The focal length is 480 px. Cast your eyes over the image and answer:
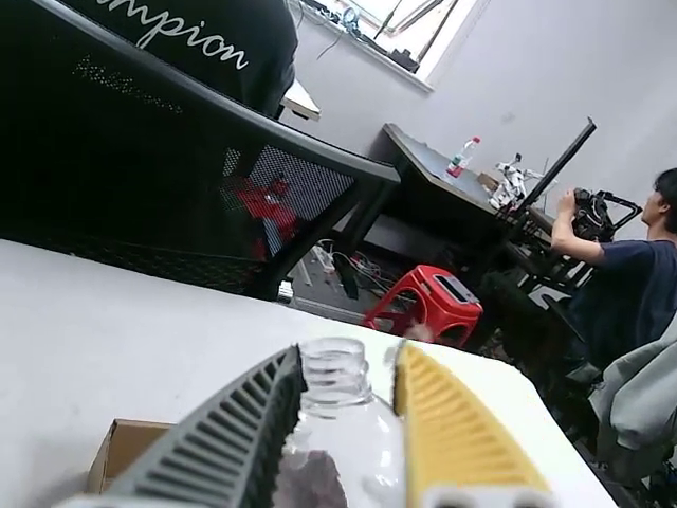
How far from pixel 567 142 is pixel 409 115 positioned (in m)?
0.979

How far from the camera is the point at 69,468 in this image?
0.319 metres

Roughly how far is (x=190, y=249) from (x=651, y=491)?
2.124m

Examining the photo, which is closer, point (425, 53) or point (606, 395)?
point (606, 395)

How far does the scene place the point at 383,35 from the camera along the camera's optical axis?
90.85 inches

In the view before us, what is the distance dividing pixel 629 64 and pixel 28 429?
3.081 meters

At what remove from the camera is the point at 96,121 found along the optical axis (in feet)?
1.840

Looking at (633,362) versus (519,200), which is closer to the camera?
(633,362)

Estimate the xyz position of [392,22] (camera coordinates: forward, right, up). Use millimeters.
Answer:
(2285, 255, 1108)

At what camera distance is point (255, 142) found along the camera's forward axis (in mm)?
601

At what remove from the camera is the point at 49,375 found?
369mm

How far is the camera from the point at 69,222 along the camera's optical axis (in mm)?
657

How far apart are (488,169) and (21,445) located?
270.4cm

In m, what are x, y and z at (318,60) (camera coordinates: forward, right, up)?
(2.237, -0.096, 0.908)

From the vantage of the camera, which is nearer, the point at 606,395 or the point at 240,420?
the point at 240,420

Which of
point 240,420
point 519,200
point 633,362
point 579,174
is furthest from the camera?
point 579,174

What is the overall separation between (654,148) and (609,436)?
2024 millimetres

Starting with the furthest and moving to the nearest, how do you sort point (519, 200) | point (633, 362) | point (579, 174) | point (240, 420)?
point (579, 174)
point (519, 200)
point (633, 362)
point (240, 420)

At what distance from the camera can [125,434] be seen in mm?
315

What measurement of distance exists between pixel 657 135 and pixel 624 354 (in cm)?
186.8

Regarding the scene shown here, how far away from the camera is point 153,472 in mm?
82

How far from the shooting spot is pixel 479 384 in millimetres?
712

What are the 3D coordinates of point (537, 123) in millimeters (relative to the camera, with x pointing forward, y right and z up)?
(2639, 1091, 727)
